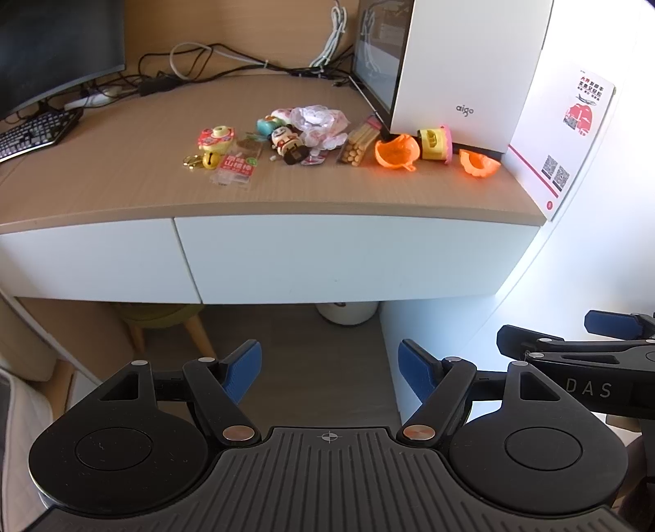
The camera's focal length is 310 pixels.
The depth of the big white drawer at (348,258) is 13.9 inches.
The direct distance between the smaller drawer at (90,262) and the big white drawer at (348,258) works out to 13.1 inches.
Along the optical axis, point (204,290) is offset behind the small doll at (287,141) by 2.1 inches.
